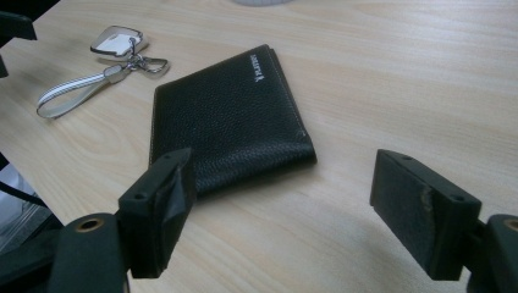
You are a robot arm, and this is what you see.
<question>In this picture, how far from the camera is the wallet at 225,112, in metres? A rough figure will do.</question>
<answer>0.17 m.</answer>
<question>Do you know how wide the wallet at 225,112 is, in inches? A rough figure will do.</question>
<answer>4 in.</answer>
